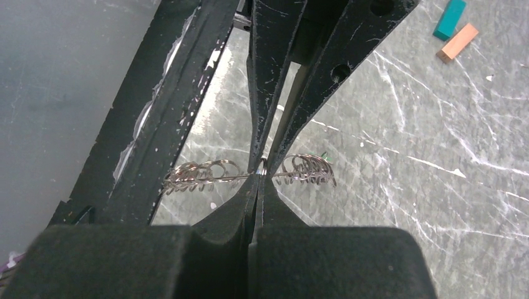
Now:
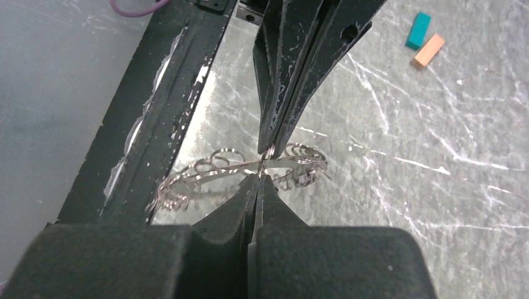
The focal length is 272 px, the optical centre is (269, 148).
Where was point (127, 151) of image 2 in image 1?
[136, 136]
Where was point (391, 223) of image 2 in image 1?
[397, 224]
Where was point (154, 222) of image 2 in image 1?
[160, 209]
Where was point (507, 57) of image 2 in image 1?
out of view
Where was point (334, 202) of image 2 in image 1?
[340, 198]
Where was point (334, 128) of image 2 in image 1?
[346, 122]
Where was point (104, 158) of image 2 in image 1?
[114, 141]
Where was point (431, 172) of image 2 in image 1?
[445, 174]
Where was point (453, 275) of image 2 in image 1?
[456, 280]
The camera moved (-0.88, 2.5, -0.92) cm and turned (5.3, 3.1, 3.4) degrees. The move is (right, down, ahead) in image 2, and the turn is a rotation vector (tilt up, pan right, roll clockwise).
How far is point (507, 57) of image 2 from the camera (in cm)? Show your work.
Same point in image 1: out of view, so can't triangulate
Depth ~ 52.3 cm
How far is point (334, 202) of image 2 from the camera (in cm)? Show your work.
Same point in image 1: (340, 198)
Lens distortion: small
Without the rotation = (340, 198) rotated by (-5.3, -3.1, -3.4) degrees = (329, 220)
Disparity in y = 220 - 202 = 18 px
Pixels from centre = 220 - 148 = 72 px
Depth = (focal length * move down - pixels from centre * move ahead) / disparity = (272 * 2.5 - 72 * (-0.92)) / 18 = (680 - (-66.24)) / 18 = 746.24 / 18 = 41.5 cm
